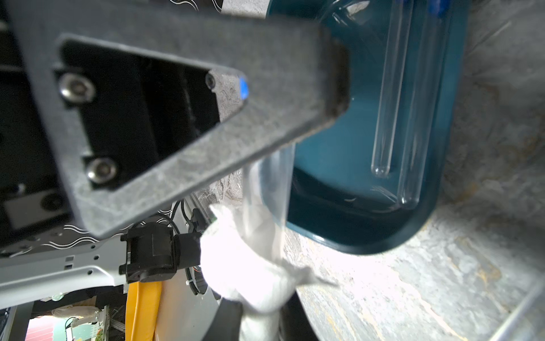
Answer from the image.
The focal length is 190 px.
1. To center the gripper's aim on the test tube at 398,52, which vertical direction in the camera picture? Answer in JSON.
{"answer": "up"}
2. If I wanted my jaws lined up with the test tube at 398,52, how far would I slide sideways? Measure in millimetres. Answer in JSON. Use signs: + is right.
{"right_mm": 114}
